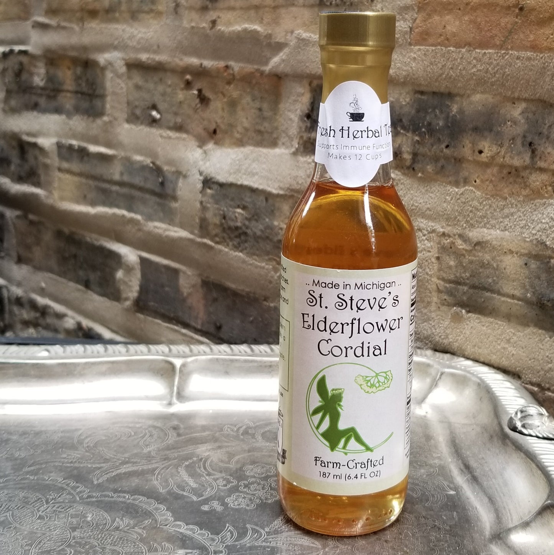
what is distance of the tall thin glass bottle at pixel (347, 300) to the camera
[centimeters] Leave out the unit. 40
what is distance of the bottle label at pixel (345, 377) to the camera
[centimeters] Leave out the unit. 40
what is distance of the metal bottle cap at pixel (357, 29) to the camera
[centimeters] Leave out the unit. 38
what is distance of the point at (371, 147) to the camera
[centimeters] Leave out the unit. 40
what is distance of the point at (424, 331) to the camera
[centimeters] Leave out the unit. 54
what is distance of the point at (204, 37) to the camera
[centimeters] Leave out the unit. 57
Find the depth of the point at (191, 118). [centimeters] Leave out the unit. 60
